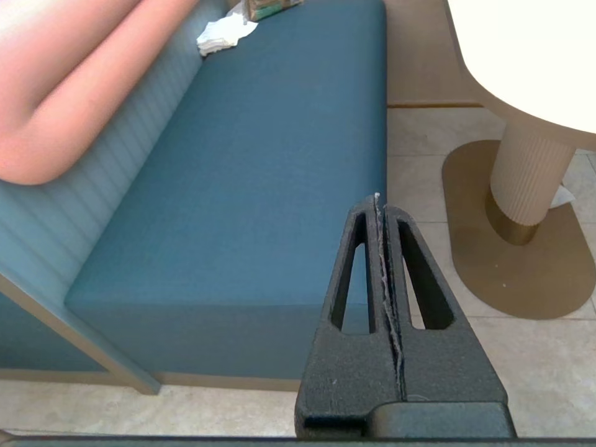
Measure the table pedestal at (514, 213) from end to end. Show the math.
Actual size ≈ 48.2 cm
Endpoints: (502, 140), (533, 317)
Size in the image = sqrt((533 - 502)^2 + (317 - 140)^2) = 180 px
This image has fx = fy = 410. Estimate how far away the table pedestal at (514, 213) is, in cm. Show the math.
Depth = focal length * actual size / size in the image = 410 * 48.2 / 180 = 109.8 cm
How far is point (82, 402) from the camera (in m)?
0.974
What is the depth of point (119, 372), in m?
0.757
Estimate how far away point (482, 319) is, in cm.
107.2
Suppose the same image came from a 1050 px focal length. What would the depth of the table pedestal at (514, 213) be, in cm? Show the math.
Depth = focal length * actual size / size in the image = 1050 * 48.2 / 180 = 281.2 cm
